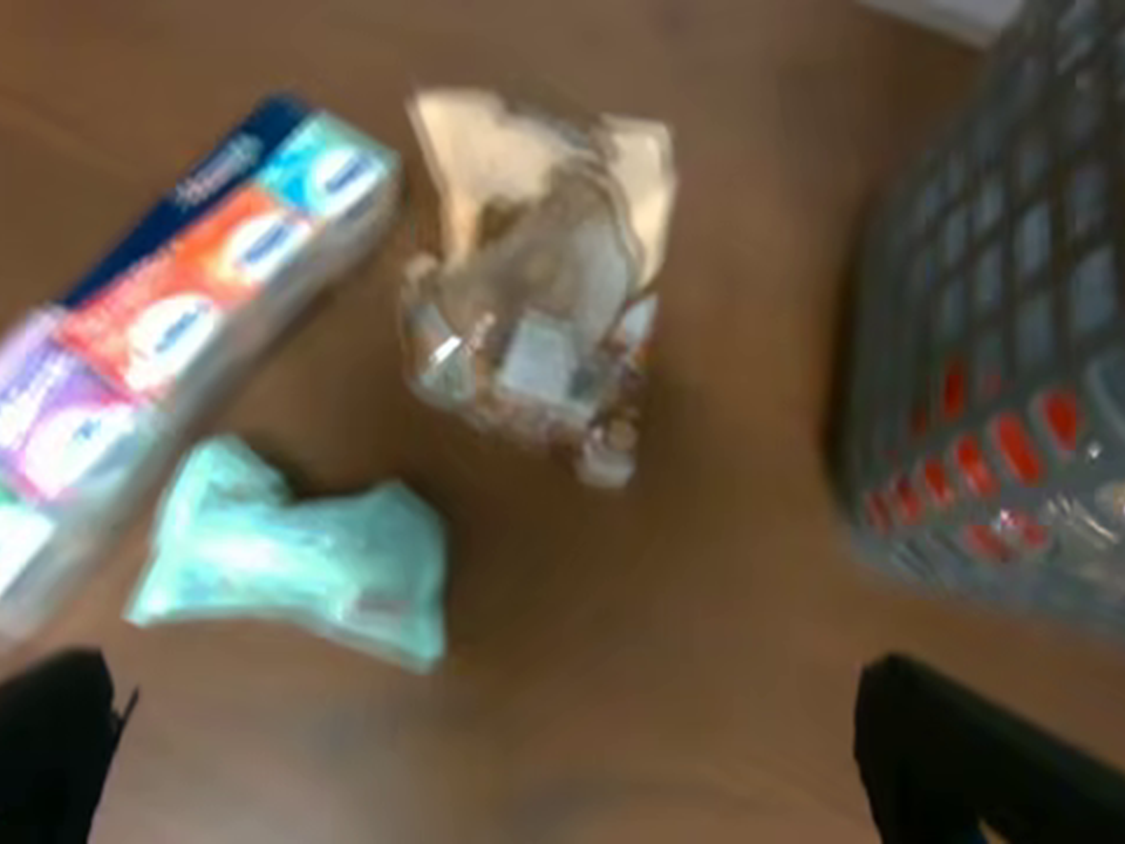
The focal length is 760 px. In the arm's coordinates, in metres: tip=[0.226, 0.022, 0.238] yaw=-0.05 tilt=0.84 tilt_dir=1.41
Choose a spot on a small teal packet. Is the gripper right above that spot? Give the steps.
Small teal packet: pixel (326, 563)
Where the gripper would land: (407, 711)
Error right in the image ≈ -0.036 m
Error up in the image ≈ 0.053 m
Image right, in the arm's axes = (cos(yaw), sin(yaw)) = (cos(-0.05), sin(-0.05)) = (0.999, -0.050)
Image up, in the arm's axes = (-sin(yaw), cos(yaw)) = (0.050, 0.999)
Move = error right × image right + error up × image up = -0.036 × (0.999, -0.050) + 0.053 × (0.050, 0.999) = (-0.033, 0.055) m
Goal = tip + move = (0.226, 0.022) + (-0.033, 0.055) = (0.193, 0.077) m
Distance to move = √((-0.033)² + 0.055²) = 0.064 m
Lined up (within 0.02 m)? 0.064 ≥ 0.02, so no
